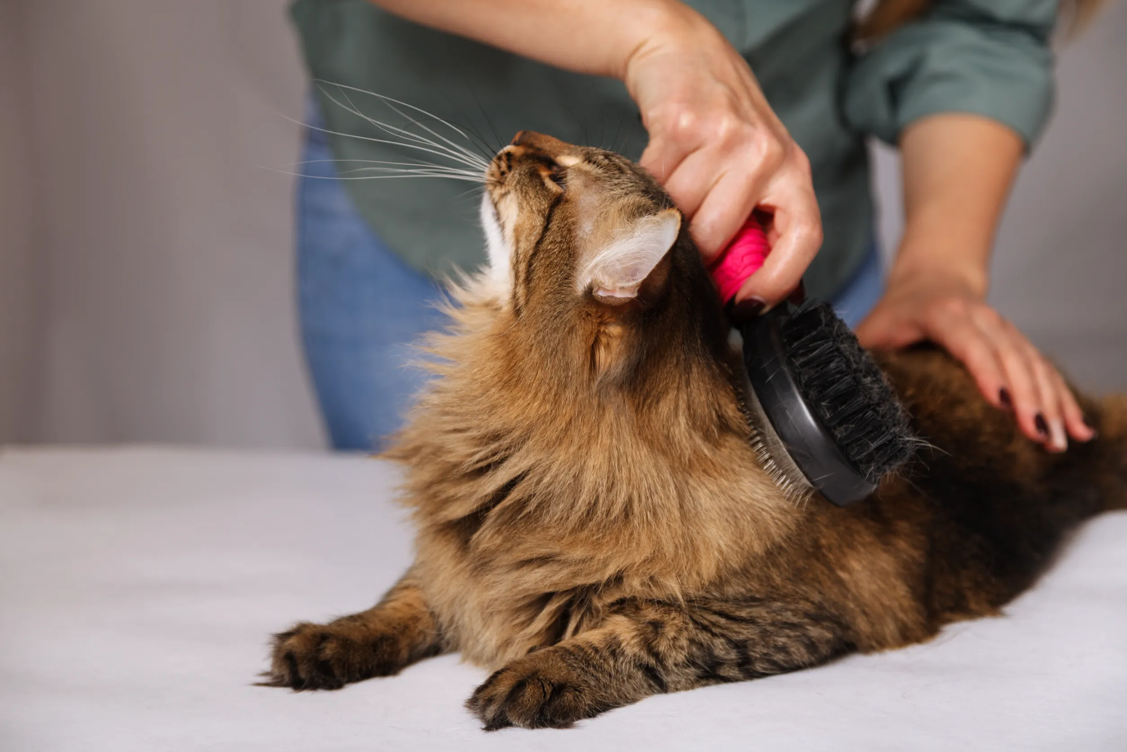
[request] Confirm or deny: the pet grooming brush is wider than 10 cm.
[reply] no
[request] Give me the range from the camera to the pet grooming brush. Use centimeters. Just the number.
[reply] 68.6
